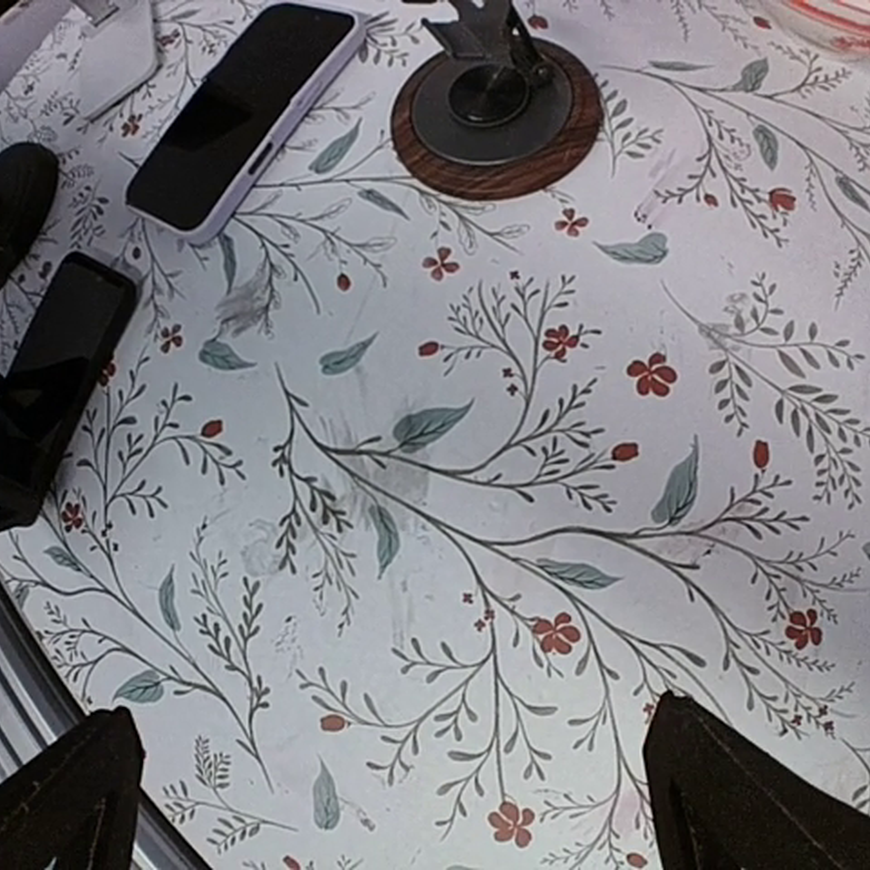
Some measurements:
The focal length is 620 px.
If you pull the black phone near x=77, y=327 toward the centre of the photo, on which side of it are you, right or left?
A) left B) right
B
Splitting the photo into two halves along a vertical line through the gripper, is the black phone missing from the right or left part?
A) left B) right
B
